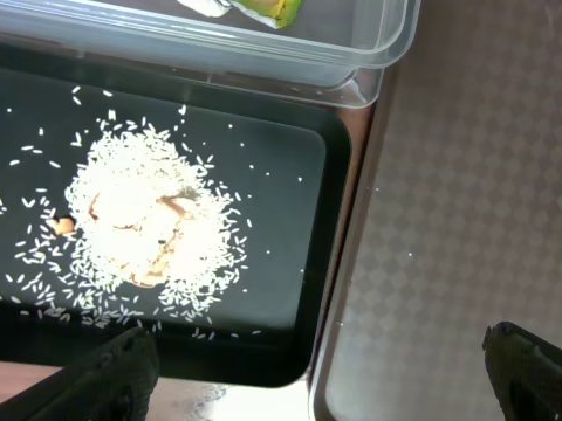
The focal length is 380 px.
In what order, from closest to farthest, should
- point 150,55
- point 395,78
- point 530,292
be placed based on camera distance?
point 150,55, point 395,78, point 530,292

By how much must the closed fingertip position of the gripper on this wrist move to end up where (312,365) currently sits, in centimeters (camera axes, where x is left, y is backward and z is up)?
(-1.6, -19.8, -8.6)

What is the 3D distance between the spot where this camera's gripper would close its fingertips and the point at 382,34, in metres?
0.155

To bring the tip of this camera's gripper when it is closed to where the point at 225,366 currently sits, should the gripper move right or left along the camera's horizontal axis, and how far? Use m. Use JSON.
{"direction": "left", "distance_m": 0.048}

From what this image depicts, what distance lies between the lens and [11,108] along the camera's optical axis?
26.7 centimetres

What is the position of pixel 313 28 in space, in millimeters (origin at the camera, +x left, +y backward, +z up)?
(-23, -266, 128)

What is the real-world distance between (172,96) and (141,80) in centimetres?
2.2

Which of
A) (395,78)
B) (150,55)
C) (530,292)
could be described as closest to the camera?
(150,55)

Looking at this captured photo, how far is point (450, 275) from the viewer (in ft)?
0.953

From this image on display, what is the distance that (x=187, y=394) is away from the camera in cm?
29.2

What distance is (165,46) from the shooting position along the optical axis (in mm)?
225

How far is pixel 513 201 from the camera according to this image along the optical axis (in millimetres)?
286

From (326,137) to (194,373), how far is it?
19.2 cm

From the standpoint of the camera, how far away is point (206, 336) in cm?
28.8

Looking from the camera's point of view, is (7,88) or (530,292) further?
(530,292)

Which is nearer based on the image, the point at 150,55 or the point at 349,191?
the point at 150,55

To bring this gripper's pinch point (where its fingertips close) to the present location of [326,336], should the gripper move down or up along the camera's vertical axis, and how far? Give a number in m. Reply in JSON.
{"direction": "down", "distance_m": 0.063}

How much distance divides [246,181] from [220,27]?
12.1cm

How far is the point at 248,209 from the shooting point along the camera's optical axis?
27.9cm

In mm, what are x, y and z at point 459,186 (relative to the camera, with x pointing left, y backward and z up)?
(-139, -283, 19)

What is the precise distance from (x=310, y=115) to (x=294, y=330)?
0.529 ft

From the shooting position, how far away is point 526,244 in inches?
11.44

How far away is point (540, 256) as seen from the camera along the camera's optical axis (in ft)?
0.957

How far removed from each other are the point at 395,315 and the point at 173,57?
243 mm

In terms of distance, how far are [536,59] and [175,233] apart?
30.3 cm

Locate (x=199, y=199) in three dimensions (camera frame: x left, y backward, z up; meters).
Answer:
(0.056, -0.275, 0.008)
